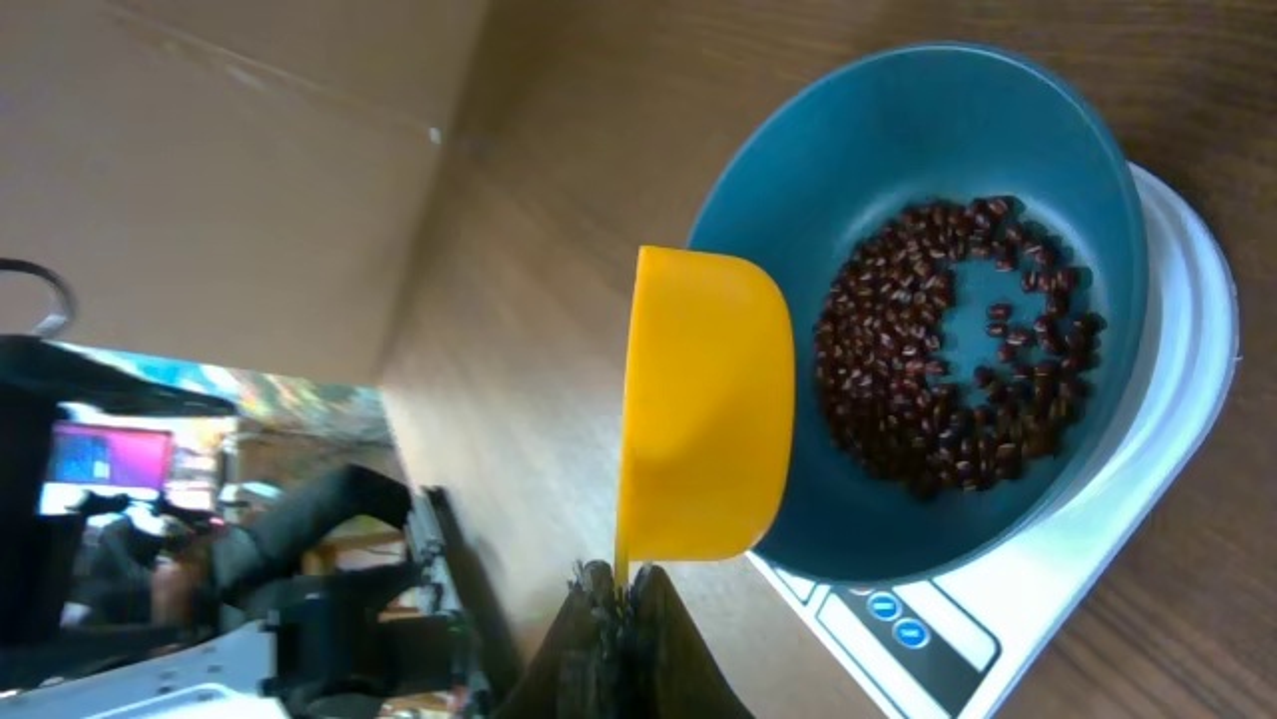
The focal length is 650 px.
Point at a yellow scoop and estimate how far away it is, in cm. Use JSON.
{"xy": [707, 430], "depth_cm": 9.4}
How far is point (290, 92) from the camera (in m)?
0.786
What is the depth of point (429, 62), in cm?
84.5
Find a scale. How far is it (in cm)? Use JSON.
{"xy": [938, 640], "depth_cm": 24.3}
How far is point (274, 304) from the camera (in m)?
0.877
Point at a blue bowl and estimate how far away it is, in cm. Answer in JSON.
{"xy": [946, 120], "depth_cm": 21.7}
